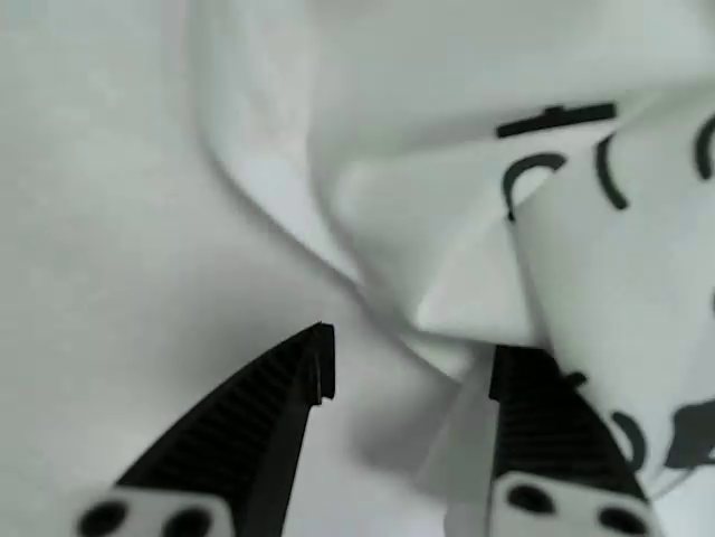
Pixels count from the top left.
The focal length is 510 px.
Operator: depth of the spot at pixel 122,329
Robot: 12.9 cm.
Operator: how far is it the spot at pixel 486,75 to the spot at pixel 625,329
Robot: 5.7 cm.
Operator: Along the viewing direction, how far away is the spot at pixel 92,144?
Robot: 11.2 cm.
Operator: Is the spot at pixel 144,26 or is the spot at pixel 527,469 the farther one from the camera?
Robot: The spot at pixel 144,26.
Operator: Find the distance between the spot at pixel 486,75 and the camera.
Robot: 10.5 cm.
